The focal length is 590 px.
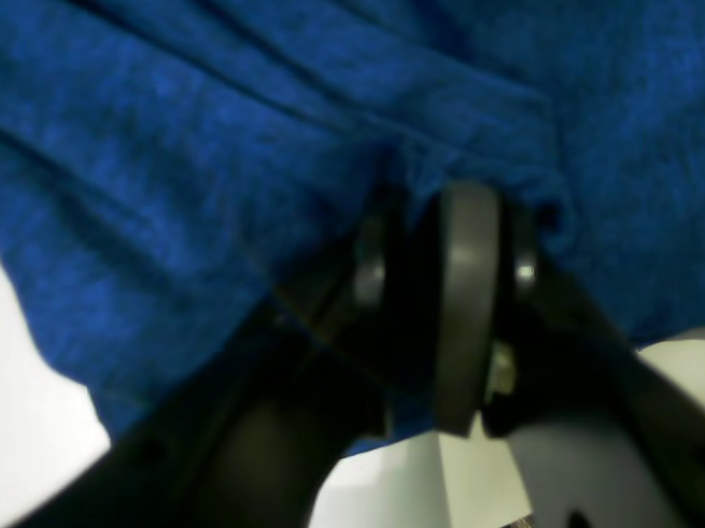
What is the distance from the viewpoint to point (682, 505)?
52 millimetres

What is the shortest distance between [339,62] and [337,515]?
0.114 meters

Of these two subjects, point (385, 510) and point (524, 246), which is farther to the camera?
point (385, 510)

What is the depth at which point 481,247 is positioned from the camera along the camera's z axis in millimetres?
89

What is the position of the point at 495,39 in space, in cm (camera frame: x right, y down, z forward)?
(3.1, -4.8, 12.1)

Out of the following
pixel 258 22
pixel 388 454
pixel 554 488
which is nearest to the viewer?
pixel 554 488

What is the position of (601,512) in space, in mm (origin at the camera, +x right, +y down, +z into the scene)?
(30, 30, 67)

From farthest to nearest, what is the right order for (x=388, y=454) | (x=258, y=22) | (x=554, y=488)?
(x=388, y=454), (x=258, y=22), (x=554, y=488)

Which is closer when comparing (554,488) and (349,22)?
(554,488)

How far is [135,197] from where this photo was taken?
0.361ft

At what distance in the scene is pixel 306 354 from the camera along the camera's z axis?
8.5 cm

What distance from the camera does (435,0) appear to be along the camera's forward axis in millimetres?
116

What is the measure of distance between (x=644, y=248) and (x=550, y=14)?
5.5 cm

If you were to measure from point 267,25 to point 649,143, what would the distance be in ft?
0.266

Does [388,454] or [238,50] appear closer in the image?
[238,50]

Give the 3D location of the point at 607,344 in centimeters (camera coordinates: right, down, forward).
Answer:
(3.5, 1.1, 7.6)

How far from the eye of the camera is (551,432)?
0.081m

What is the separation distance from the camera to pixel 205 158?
0.113m

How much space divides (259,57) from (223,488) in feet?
0.261

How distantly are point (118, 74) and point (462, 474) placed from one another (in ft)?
0.409

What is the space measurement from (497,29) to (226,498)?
0.103 meters

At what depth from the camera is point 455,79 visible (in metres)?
0.114

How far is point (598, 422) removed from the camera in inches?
2.65
